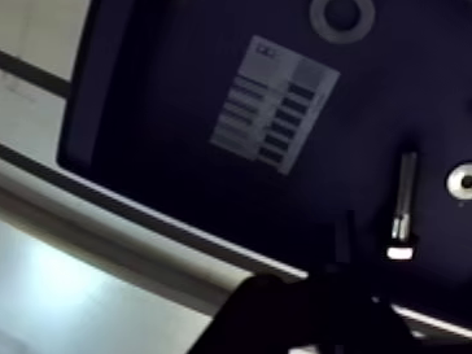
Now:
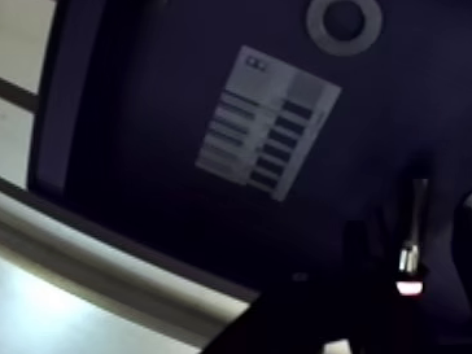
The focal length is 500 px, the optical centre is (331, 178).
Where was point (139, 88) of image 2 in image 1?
[161, 73]
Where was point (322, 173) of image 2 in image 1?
[322, 148]
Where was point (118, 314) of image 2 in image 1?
[134, 284]
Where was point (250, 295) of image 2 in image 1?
[256, 265]
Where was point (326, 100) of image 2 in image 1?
[326, 83]
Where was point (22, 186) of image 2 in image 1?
[50, 163]
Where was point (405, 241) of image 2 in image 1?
[397, 210]
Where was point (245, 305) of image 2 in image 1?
[252, 275]
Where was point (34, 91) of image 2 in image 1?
[66, 78]
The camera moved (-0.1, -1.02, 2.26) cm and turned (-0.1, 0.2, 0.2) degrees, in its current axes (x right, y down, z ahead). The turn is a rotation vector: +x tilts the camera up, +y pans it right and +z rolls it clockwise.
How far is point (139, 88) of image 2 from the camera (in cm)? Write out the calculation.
Same point in image 1: (161, 73)
Lens distortion: too large to triangulate
Estimated depth ≈ 16.4 cm
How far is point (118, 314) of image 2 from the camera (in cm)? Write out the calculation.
Same point in image 1: (134, 284)
Lens distortion: too large to triangulate
Estimated depth ≈ 21.5 cm
